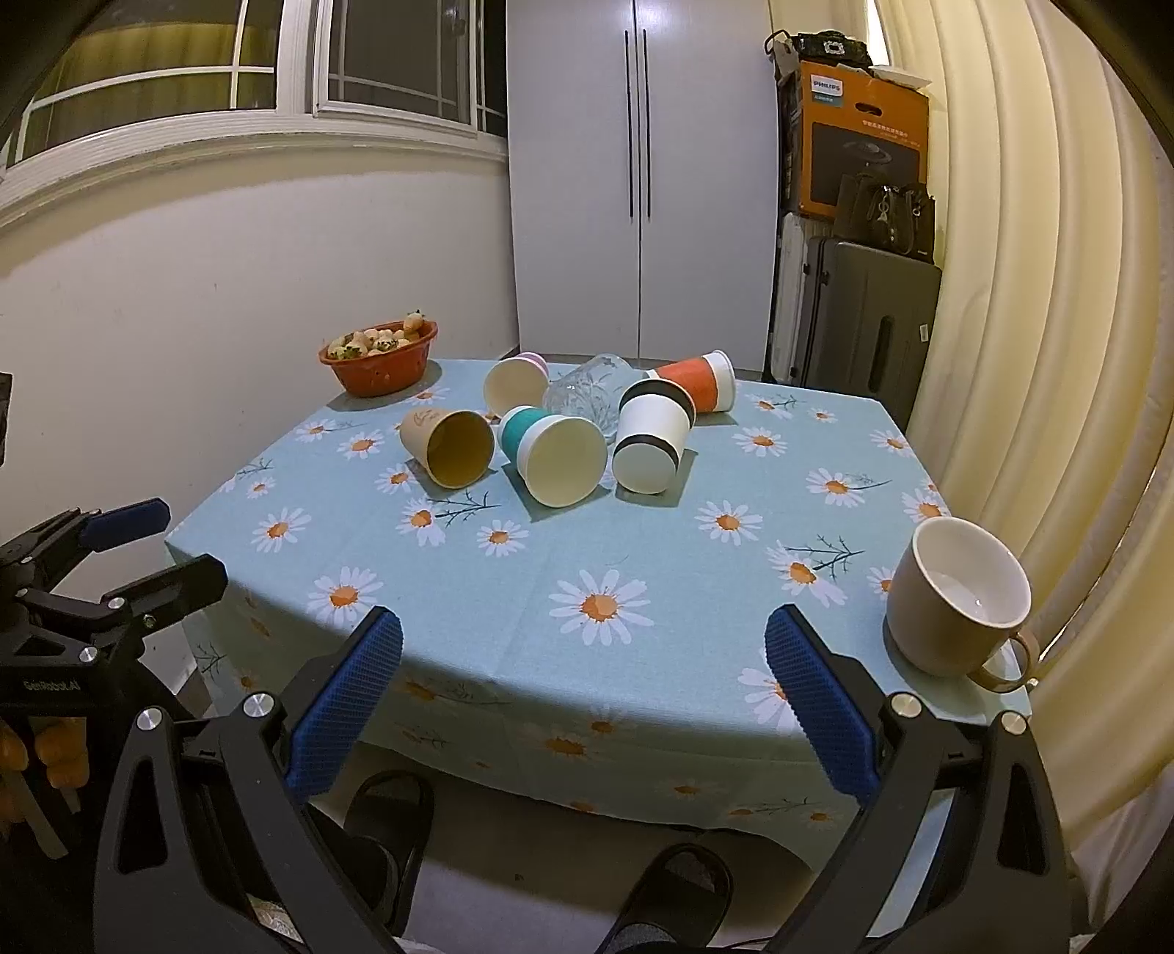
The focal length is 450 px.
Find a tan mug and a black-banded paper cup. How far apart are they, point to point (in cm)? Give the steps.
Tan mug: pixel (960, 591), depth ≈ 23.5 cm
Black-banded paper cup: pixel (658, 415), depth ≈ 37.4 cm
Offset across the image ≈ 25.0 cm
Depth offset = 37.4 - 23.5 = 13.9 cm
Total distance = √(offset across the image² + depth offset²) = √(25.0² + 13.9²) = 28.6 cm
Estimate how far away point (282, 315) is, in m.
0.707
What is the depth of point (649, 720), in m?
0.220
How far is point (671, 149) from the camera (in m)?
1.232
